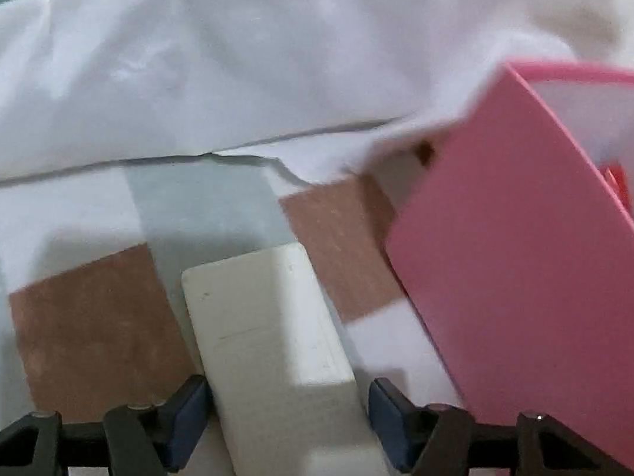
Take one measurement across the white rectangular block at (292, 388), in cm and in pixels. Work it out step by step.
Actual span ≈ 5.2 cm
Edge pixels: (217, 415), (352, 368)
Span in the image = sqrt((352 - 217)^2 + (415 - 368)^2) = 143 px
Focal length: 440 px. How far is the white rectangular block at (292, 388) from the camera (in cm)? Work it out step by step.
Distance = focal length * actual span / span in the image = 440 * 5.2 / 143 = 16.0 cm
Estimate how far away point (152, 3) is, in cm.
13.5
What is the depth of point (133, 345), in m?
0.170
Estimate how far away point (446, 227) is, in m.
0.155
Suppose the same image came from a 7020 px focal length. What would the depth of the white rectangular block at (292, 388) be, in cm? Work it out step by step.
Distance = focal length * actual span / span in the image = 7020 * 5.2 / 143 = 255.3 cm
